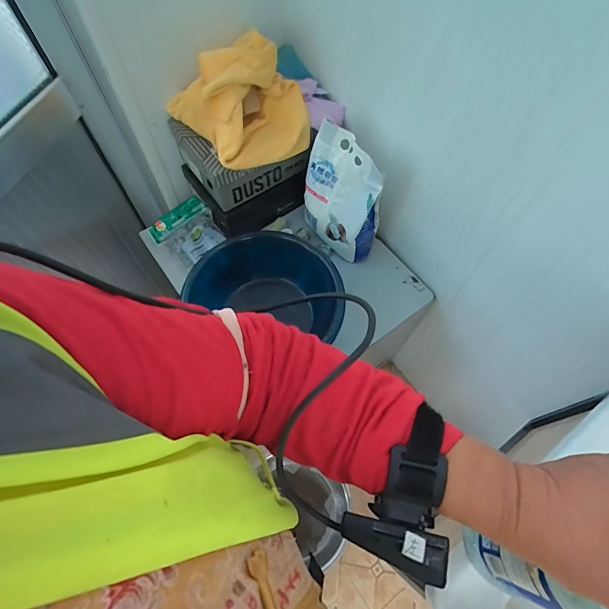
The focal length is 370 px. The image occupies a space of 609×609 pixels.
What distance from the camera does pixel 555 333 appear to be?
68.9cm

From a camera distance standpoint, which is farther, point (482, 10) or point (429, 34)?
point (429, 34)

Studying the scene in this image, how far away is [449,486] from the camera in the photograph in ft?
0.75

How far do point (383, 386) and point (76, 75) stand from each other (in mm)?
751

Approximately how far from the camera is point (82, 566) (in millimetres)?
122

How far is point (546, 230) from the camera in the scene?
57.7cm

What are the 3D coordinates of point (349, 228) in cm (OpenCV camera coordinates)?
(10.5, -17.6, 85.3)

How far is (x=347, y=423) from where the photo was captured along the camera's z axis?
0.827ft

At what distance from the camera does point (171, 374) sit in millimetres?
188

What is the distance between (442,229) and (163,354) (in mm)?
724

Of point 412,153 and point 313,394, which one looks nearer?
point 313,394

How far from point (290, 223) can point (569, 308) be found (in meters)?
0.66

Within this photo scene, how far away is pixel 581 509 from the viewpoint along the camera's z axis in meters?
0.21

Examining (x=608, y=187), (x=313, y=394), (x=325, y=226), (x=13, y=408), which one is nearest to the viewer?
(x=13, y=408)

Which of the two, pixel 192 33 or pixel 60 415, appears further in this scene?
pixel 192 33

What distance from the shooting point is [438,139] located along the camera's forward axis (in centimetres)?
69.4

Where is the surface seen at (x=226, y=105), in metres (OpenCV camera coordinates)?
(-0.160, -0.407, 0.752)

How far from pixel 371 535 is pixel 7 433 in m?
0.22

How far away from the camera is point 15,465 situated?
0.388ft

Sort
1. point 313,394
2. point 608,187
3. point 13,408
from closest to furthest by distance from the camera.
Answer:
point 13,408 → point 313,394 → point 608,187

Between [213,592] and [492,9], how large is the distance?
708 millimetres

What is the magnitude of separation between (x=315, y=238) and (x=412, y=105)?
0.38 meters

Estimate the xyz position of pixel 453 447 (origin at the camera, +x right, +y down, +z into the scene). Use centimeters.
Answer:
(9.7, 9.3, 24.0)
